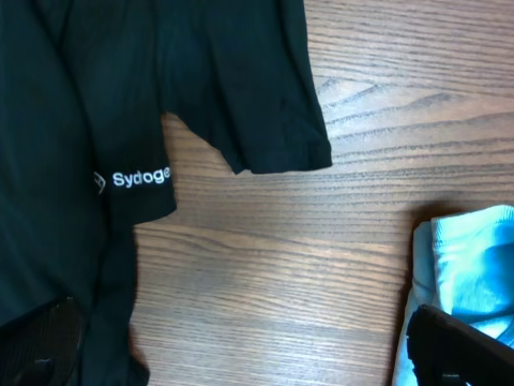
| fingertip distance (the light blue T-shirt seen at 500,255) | 24.4 cm. |
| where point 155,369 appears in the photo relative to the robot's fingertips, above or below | Below. |
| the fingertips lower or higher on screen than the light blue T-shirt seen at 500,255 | Lower. |
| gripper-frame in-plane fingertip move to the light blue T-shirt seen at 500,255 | 18.7 cm right, then 7.9 cm down. |
